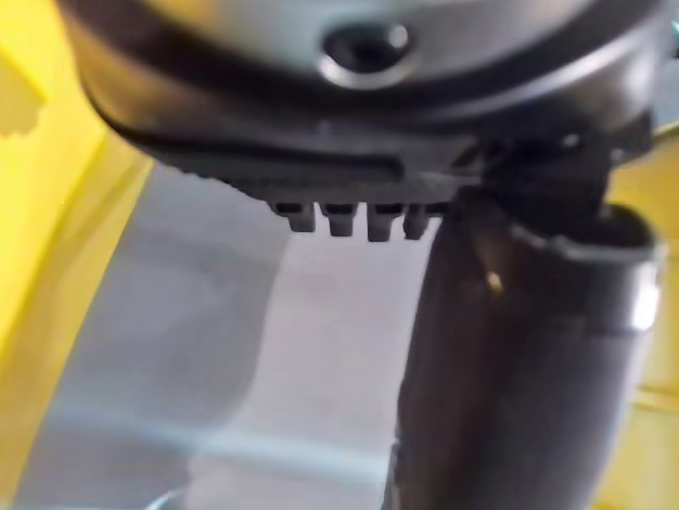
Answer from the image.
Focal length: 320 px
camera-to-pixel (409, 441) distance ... 6 cm
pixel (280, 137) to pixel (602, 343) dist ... 5 cm
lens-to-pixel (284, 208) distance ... 11 cm
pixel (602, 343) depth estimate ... 4 cm
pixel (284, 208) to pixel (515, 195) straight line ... 8 cm
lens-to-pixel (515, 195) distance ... 5 cm
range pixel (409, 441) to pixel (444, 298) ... 3 cm
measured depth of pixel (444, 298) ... 5 cm
